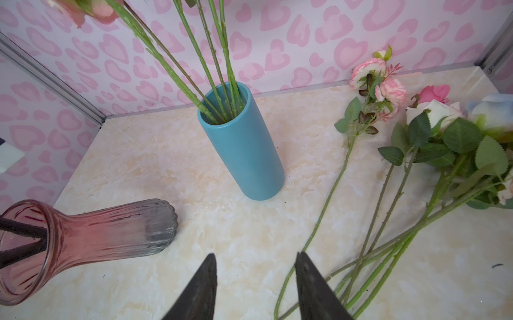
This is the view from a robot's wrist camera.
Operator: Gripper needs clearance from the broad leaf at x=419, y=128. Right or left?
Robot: Left.
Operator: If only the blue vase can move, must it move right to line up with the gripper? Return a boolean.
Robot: True
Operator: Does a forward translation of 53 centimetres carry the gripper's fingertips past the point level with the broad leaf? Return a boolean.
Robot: True
